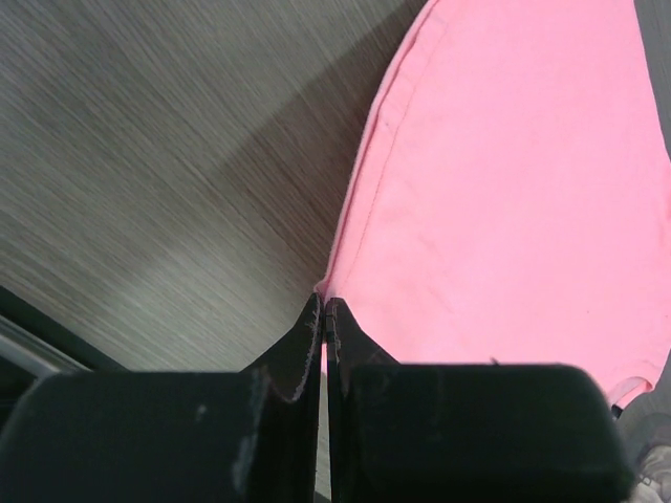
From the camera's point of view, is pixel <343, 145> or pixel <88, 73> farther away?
I think pixel <343, 145>.
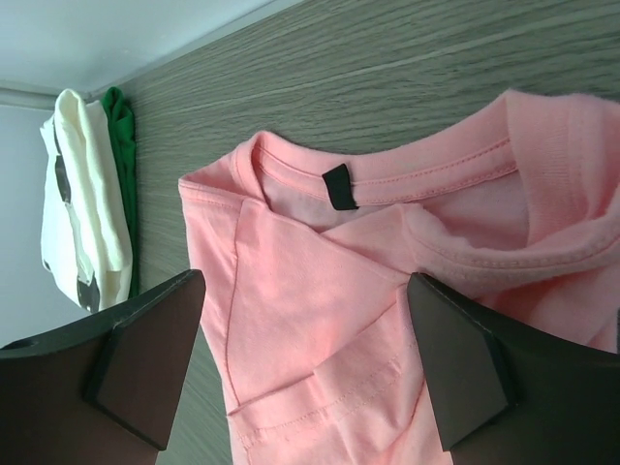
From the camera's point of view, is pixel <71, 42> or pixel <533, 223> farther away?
I think pixel <71, 42>.
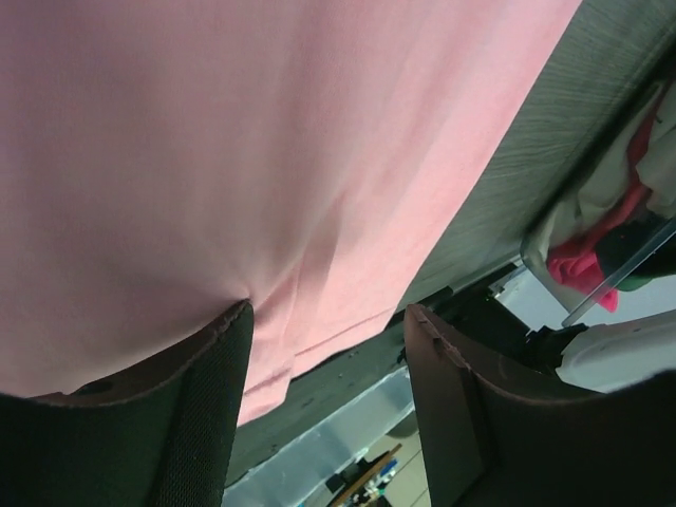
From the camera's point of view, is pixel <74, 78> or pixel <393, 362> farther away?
I think pixel <393, 362>.
